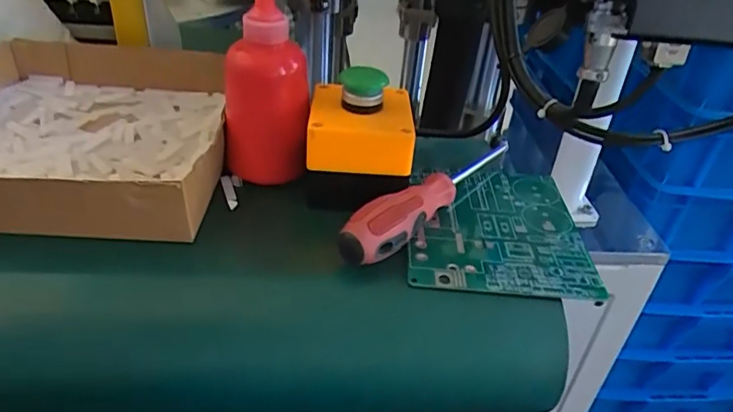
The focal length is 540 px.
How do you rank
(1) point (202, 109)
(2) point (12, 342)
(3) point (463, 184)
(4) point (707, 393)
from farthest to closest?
(4) point (707, 393) → (1) point (202, 109) → (3) point (463, 184) → (2) point (12, 342)

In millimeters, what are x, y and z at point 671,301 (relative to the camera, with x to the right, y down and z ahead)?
(467, 146, 820)

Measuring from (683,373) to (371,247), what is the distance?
33.82 inches

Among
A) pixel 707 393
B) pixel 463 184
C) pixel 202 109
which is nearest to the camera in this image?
pixel 463 184

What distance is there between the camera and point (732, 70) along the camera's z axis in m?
0.63

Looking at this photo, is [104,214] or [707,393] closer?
[104,214]

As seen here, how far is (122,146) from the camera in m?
0.42

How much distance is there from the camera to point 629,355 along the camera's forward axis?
87.8 centimetres

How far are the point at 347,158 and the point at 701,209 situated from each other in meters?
0.60

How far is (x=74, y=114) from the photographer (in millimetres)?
470

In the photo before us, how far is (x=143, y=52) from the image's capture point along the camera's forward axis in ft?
1.82

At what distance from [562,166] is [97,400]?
1.530 feet

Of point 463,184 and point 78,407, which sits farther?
point 463,184

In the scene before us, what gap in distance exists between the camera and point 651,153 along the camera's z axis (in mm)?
708

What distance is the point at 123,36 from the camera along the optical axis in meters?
0.58

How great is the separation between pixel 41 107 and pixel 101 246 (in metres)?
0.21

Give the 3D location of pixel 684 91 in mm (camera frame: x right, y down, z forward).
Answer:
(389, -140, 654)

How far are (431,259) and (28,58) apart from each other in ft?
1.38

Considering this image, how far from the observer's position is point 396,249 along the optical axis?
338mm

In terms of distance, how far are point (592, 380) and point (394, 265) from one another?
441 millimetres

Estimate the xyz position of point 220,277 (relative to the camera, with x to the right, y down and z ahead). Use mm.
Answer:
(-91, 45, 336)

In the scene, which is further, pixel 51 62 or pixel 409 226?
pixel 51 62

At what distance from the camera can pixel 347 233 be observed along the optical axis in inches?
12.50
